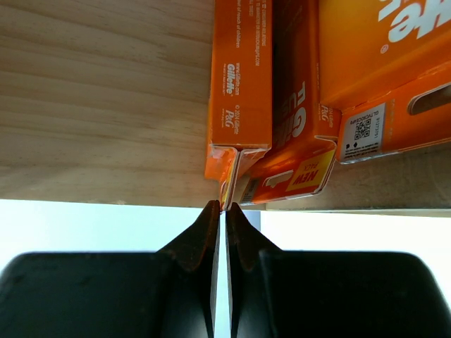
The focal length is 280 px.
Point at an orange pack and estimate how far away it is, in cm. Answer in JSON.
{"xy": [240, 109], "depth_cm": 11.5}
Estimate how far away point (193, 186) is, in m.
0.199
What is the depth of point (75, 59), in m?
0.188
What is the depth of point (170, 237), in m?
0.675
